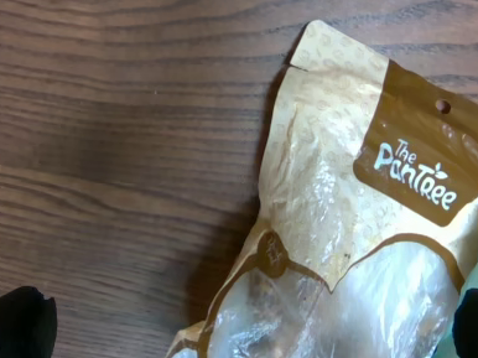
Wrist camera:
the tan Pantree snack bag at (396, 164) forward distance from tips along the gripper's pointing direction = 9.4 centimetres
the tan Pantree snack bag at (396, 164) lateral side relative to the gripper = right
